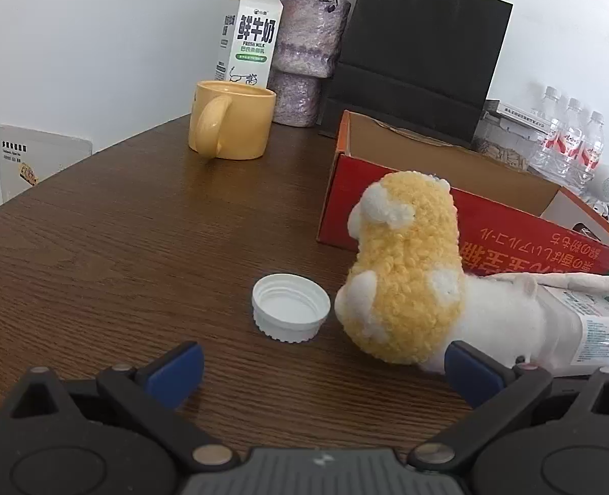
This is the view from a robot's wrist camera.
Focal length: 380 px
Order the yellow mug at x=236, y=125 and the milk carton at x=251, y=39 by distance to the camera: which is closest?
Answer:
The yellow mug
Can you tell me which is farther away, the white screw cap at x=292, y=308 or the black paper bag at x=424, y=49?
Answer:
The black paper bag
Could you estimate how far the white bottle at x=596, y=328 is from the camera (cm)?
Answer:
Approximately 16.9 cm
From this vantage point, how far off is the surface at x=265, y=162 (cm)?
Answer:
Approximately 43.2 cm
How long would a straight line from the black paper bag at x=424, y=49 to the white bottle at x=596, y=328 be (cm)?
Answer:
Approximately 52.2 cm
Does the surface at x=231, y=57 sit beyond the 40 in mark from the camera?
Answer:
No
